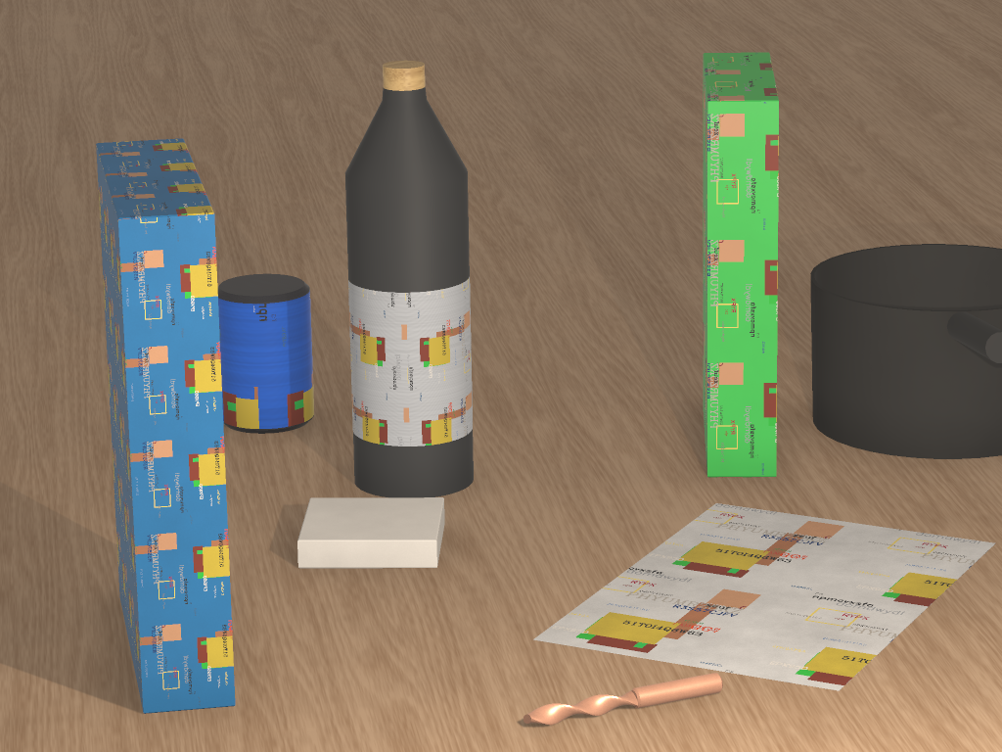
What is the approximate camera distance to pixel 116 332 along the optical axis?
204.3 cm

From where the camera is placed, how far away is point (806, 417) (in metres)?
2.590

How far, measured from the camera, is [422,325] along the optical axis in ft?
7.812

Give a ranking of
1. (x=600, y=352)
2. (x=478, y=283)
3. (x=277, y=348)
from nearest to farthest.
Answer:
(x=277, y=348) < (x=600, y=352) < (x=478, y=283)

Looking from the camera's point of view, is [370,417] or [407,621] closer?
[407,621]

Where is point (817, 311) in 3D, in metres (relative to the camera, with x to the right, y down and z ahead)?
(0.240, -0.049, 2.529)

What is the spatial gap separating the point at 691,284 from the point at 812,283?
443mm

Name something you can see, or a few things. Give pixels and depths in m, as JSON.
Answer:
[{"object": "can", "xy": [265, 352], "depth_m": 2.551}, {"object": "bottle", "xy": [409, 299], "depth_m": 2.374}]

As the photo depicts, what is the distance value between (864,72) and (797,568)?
5.528 ft

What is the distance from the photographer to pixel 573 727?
200.4cm

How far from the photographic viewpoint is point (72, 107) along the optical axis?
375.2cm

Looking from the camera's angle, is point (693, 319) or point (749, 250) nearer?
point (749, 250)

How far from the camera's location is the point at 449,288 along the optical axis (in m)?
2.384

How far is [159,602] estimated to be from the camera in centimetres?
201.6

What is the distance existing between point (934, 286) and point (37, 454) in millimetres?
718

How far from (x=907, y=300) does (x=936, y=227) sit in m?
0.524

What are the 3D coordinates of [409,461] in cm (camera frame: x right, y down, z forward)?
(-6.6, 6.2, 240.9)

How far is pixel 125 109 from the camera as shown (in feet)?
12.262
